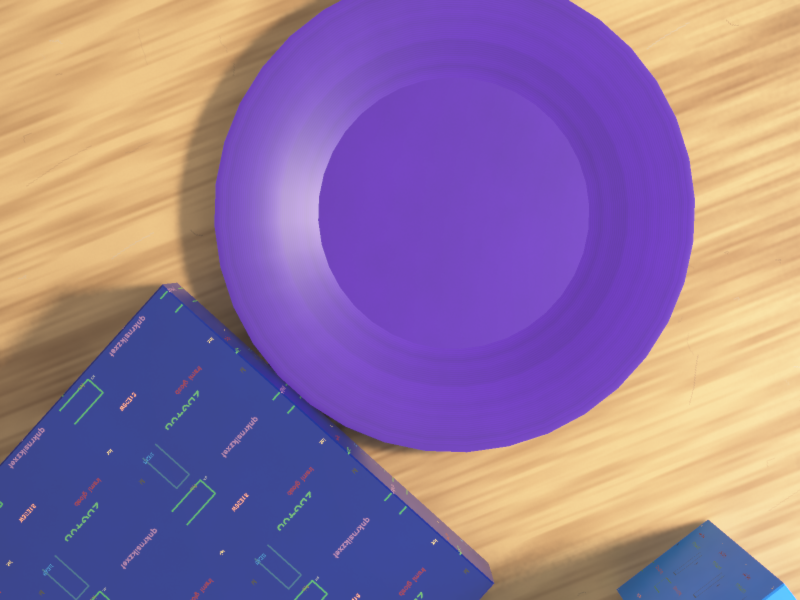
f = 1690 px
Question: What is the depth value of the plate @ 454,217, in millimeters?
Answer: 844 millimetres

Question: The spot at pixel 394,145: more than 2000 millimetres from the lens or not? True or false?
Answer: False

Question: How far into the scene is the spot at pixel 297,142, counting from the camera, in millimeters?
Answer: 837 millimetres

